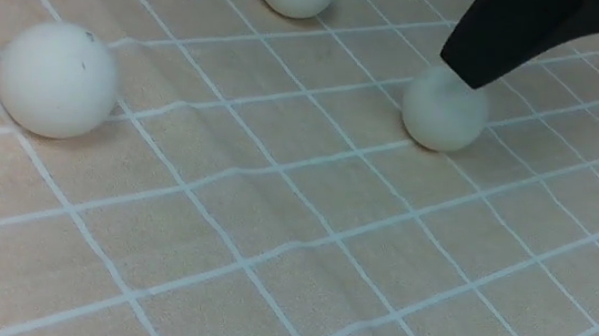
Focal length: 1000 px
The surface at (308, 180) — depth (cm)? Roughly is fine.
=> In this image, the depth of the surface at (308, 180) is roughly 40 centimeters.
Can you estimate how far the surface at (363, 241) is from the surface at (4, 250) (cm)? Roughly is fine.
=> Taking depth into account, the surface at (4, 250) and the surface at (363, 241) are 14 centimeters apart.
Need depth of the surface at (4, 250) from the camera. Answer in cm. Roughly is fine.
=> The surface at (4, 250) lies at roughly 31 centimeters from the camera.
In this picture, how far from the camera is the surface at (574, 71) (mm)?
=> The range from the camera to the surface at (574, 71) is 591 millimeters.
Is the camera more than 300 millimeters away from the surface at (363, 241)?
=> Yes
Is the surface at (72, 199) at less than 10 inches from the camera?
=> No
